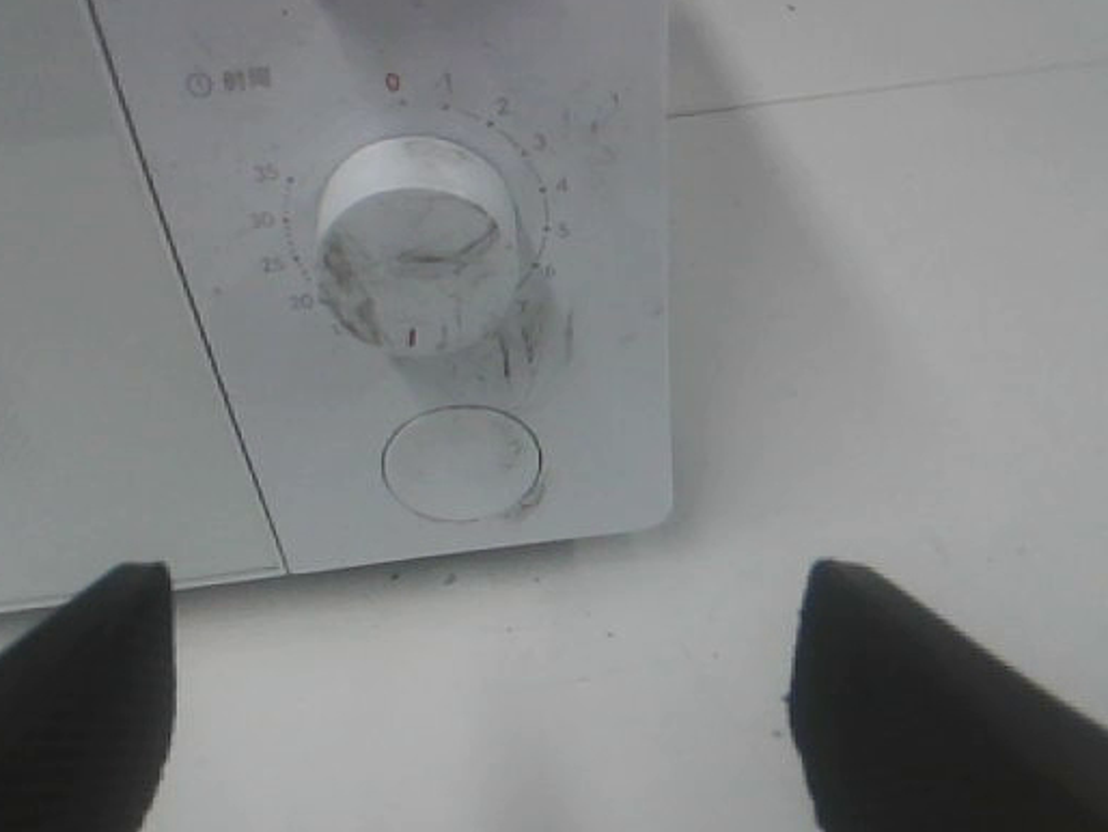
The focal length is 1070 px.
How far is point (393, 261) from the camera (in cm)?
18.7
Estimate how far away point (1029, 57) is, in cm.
47.3
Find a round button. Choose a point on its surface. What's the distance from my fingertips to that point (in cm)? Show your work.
Where the fingertips would meet: pixel (488, 639), depth ≈ 12.0 cm
Round button: pixel (460, 464), depth ≈ 24.0 cm
Forward = object depth − fingertip depth = 24.0 − 12.0 = 12.0 cm
Right of the fingertips ≈ -0.6 cm
Down from the fingertips ≈ -0.8 cm
Total distance = √(forward² + right² + down²) = √(12.0² + (-0.6)² + (-0.8)²) = 12.0 cm
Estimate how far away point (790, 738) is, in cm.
22.8
